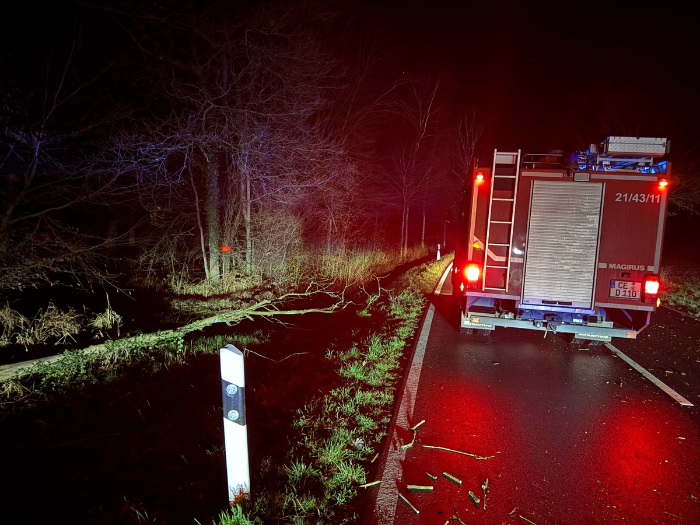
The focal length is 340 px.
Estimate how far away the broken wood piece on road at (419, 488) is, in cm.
281.6
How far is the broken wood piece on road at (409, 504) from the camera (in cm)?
268.0
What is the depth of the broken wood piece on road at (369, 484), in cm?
283.4
